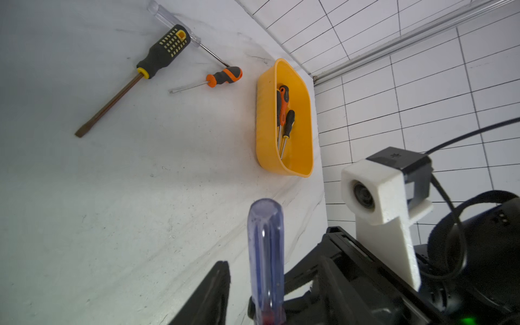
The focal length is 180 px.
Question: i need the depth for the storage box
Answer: Approximately 36.2 centimeters

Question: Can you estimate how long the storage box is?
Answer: Approximately 24.5 centimeters

